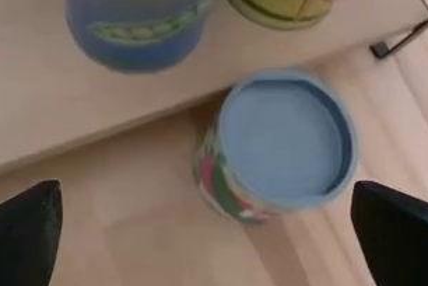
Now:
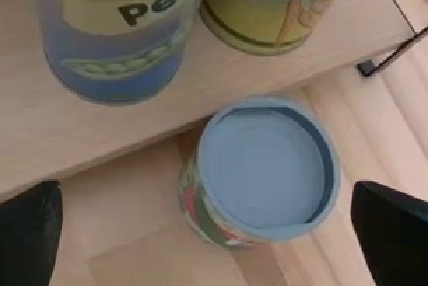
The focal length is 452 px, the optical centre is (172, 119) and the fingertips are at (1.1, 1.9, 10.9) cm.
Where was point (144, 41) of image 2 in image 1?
[174, 4]
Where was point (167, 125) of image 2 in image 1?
[185, 95]
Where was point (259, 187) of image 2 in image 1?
[277, 158]
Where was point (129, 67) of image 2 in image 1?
[154, 33]
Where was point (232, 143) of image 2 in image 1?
[252, 115]
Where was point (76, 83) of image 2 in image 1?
[97, 49]
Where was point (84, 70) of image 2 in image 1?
[109, 35]
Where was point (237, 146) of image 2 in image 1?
[256, 118]
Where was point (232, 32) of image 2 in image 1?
[253, 5]
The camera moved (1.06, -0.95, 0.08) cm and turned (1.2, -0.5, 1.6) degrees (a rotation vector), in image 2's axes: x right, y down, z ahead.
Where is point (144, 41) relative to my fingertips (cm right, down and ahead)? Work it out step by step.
Match in image 1: (174, 4)
Lens distortion: small
Corrected for the turn = (174, 4) rotated by (-1.2, 0.5, -1.6) degrees = (175, 14)
Parallax in x = 175 - 144 = 31 px
Pixels from centre = 175 - 172 = 3 px
Depth = (focal length * move right - pixels from centre * move ahead) / parallax = (452 * 1.06 - 3 * 0.08) / 31 = (479.12 - 0.24) / 31 = 478.88 / 31 = 15.4 cm
Right of the camera = (x - centre x) * depth / focal length = (144 - 172) * 15.4 / 452 = -1.0 cm
Down from the camera = (y - centre y) * depth / focal length = (41 - 119) * 15.4 / 452 = -2.7 cm
Offset = (right, down, depth) - fingertips = (-1.0, -2.7, 15.4) - (1.1, 1.9, 10.9) = (-2.1, -4.6, 4.5) cm
Would the fingertips close on that exact spot? no
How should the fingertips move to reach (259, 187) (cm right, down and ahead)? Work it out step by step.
Match in image 1: (277, 158)
Lens distortion: small
Corrected for the turn = (277, 158) rotated by (-1.2, 0.5, -1.6) degrees = (283, 165)
Parallax in x = 283 - 259 = 24 px
Pixels from centre = 283 - 172 = 111 px
Depth = (focal length * move right - pixels from centre * move ahead) / parallax = (452 * 1.06 - 111 * 0.08) / 24 = (479.12 - 8.88) / 24 = 470.24 / 24 = 19.6 cm
Right of the camera = (x - centre x) * depth / focal length = (259 - 172) * 19.6 / 452 = 3.8 cm
Down from the camera = (y - centre y) * depth / focal length = (187 - 119) * 19.6 / 452 = 2.9 cm
Offset = (right, down, depth) - fingertips = (3.8, 2.9, 19.6) - (1.1, 1.9, 10.9) = (2.7, 1.0, 8.7) cm
Would the fingertips close on that exact spot? no
